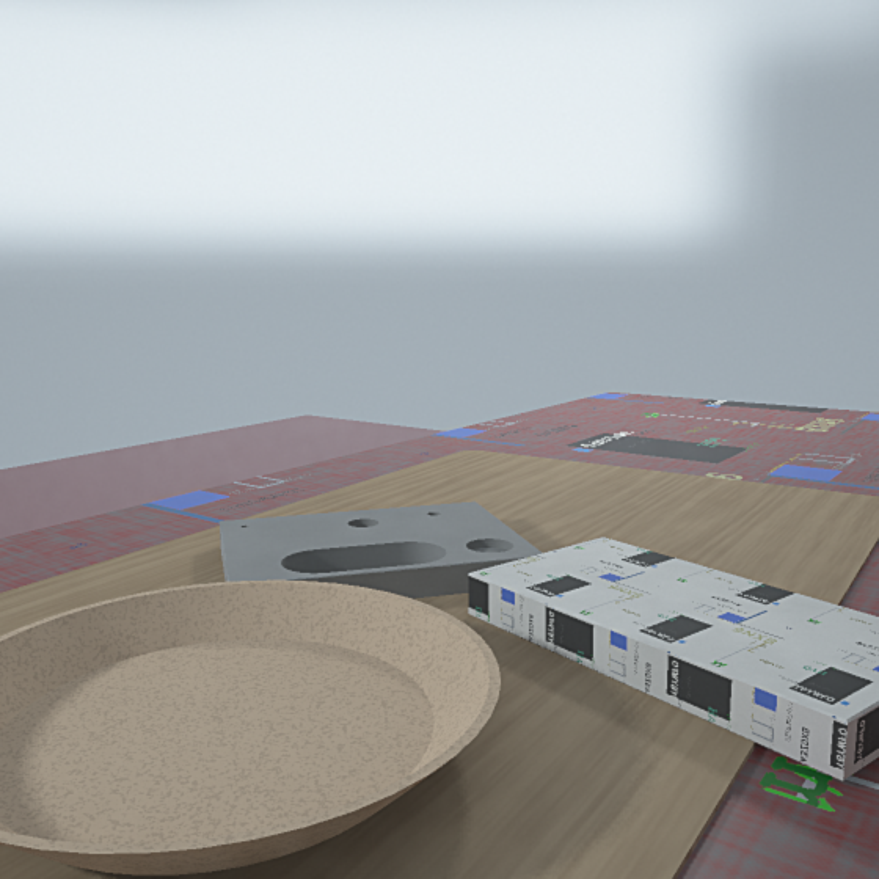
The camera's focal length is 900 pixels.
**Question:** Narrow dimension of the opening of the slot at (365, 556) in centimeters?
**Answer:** 4.3 centimetres

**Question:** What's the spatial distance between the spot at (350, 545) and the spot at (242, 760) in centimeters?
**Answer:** 21.9 centimetres

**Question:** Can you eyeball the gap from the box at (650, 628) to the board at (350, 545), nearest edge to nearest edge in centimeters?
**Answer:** 0.8 centimetres

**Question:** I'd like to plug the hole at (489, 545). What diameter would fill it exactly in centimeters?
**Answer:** 2.8 centimetres

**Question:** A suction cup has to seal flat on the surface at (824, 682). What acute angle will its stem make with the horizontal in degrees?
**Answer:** 90°

